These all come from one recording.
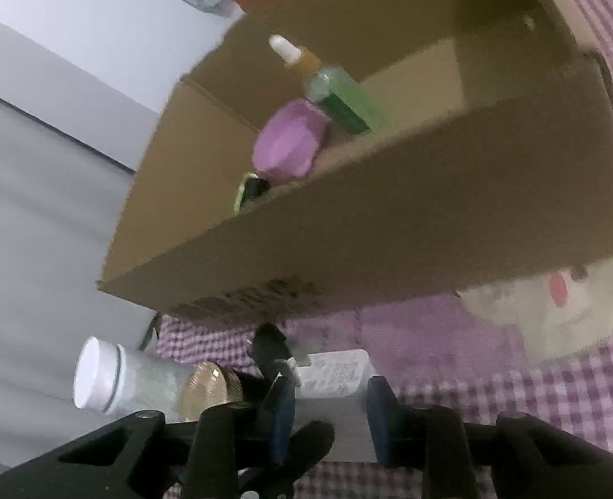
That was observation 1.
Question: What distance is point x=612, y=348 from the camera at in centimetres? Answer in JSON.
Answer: {"result_cm": 13.3}

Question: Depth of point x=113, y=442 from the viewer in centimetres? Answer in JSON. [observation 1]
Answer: {"result_cm": 7.6}

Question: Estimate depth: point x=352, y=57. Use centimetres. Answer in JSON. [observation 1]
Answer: {"result_cm": 31.8}

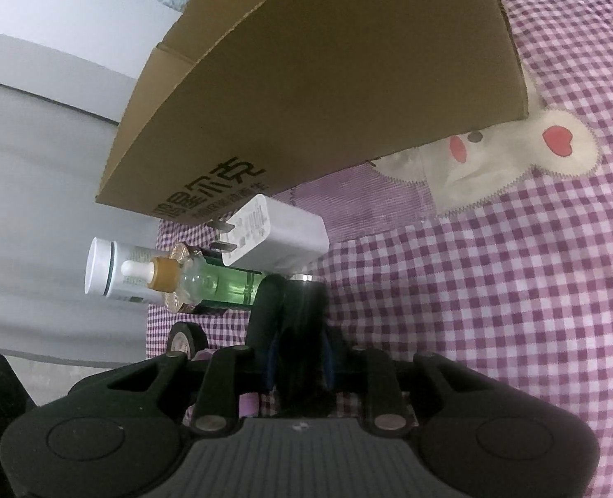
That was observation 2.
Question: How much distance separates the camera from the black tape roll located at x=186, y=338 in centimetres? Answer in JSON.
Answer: {"result_cm": 25.7}

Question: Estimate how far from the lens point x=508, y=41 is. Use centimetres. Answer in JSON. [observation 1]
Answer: {"result_cm": 23.8}

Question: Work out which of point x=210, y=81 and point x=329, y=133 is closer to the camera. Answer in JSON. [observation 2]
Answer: {"result": "point x=210, y=81"}

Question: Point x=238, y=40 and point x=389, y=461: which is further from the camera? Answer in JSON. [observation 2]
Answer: {"result": "point x=238, y=40"}

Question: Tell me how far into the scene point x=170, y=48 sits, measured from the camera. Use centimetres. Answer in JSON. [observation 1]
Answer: {"result_cm": 108.7}

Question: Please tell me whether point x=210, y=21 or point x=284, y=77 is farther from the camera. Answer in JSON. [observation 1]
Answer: {"result": "point x=210, y=21"}

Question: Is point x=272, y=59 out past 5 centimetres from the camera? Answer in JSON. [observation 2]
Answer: {"result": true}

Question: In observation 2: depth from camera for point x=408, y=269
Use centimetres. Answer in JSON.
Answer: {"result_cm": 14.1}

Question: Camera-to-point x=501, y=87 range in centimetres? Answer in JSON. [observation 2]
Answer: {"result_cm": 9.2}

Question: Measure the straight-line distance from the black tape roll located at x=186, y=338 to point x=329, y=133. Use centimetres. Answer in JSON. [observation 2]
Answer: {"result_cm": 21.8}

